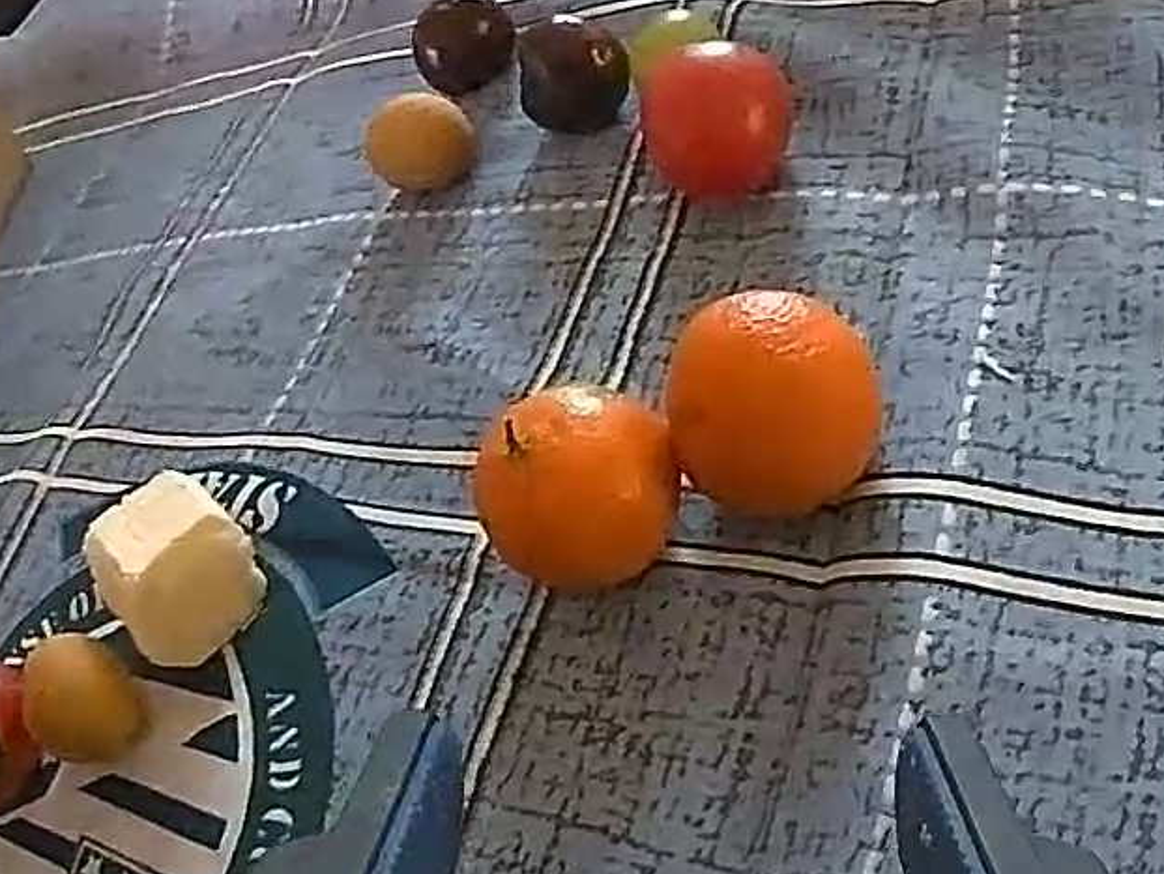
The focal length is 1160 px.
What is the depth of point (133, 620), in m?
0.205
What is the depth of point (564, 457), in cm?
17.9
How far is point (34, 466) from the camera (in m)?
0.277
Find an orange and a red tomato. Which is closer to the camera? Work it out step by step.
Orange: pixel (771, 393), depth ≈ 17.5 cm
Red tomato: pixel (719, 98), depth ≈ 22.8 cm
Comparison: 17.5 < 22.8
Closer to the camera: orange
